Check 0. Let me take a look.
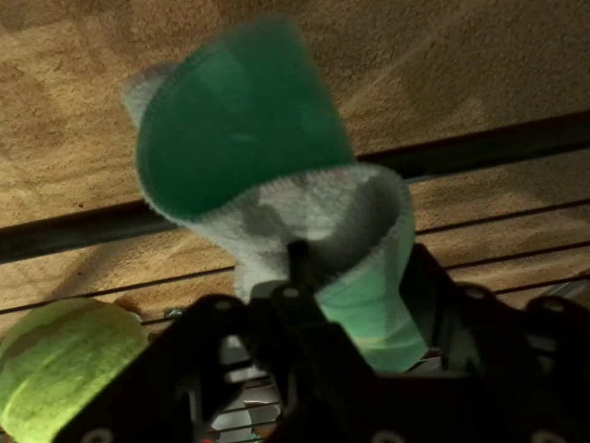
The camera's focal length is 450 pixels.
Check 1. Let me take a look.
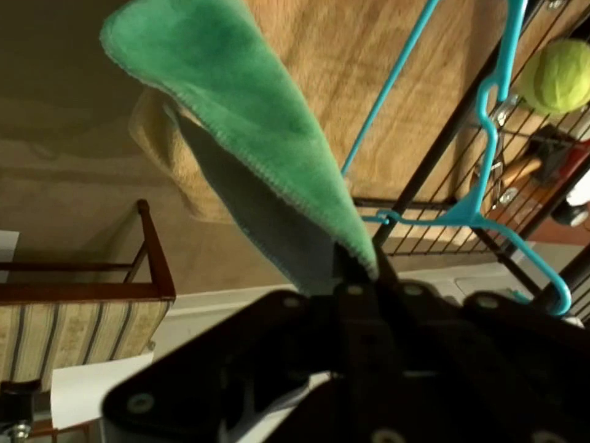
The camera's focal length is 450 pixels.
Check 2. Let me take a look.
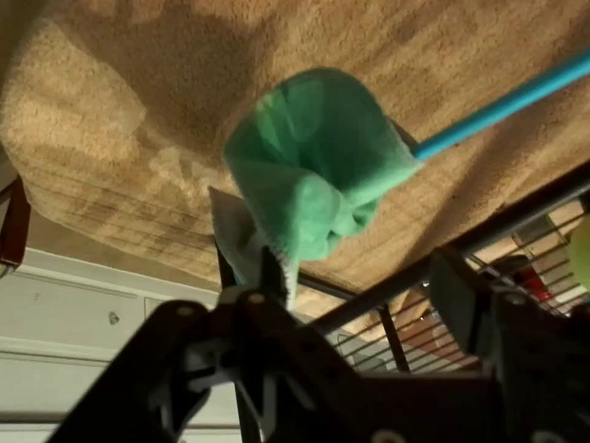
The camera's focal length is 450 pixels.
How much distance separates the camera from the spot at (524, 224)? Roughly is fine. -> 260 mm
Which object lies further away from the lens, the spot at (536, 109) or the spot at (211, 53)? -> the spot at (536, 109)
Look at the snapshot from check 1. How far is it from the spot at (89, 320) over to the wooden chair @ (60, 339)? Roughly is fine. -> 99 mm
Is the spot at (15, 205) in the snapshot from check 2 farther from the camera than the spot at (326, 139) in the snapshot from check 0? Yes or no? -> yes
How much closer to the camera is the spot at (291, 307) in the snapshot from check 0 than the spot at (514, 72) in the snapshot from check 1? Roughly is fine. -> 506 mm
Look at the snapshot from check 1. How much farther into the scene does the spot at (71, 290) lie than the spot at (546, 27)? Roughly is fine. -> 554 mm
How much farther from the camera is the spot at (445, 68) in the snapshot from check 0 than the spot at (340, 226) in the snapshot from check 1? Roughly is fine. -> 148 mm
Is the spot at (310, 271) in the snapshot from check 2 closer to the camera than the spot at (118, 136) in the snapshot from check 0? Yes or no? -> no
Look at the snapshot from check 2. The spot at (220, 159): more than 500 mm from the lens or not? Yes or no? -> no
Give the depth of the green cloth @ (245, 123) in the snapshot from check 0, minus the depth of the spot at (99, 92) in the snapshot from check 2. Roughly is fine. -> -143 mm
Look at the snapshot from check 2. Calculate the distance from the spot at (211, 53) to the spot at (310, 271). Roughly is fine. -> 305 mm
